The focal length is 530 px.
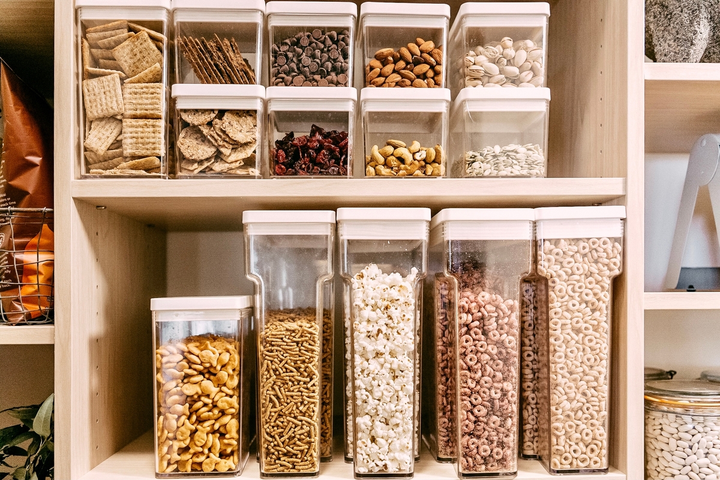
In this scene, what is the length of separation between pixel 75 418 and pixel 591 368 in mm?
809

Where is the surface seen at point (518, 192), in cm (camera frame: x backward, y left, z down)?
(-84, -25, -8)

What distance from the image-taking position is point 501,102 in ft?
2.91

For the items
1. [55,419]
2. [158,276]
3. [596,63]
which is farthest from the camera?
[158,276]

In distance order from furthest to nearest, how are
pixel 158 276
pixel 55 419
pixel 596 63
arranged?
pixel 158 276
pixel 596 63
pixel 55 419

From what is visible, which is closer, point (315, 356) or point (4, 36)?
point (315, 356)

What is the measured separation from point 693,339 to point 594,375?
0.66m

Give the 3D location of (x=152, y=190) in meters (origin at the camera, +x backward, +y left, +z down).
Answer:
(-0.81, 0.32, -0.08)

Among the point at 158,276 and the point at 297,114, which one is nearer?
the point at 297,114

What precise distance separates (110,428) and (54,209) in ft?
1.33

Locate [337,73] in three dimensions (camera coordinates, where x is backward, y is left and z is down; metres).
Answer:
(-0.88, 0.04, -0.28)

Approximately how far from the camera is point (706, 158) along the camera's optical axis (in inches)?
37.2

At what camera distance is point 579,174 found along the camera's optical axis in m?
1.01

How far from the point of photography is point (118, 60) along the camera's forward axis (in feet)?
2.77

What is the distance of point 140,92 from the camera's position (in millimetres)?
837

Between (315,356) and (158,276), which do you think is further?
(158,276)

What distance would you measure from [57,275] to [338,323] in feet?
1.94

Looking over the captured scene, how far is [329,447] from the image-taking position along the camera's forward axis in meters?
0.90

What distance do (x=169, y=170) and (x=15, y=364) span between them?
71 centimetres

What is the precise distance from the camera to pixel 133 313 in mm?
1059

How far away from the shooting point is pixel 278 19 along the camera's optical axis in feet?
2.88

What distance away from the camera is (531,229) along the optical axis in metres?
0.85

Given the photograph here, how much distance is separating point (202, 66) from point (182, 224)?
400mm
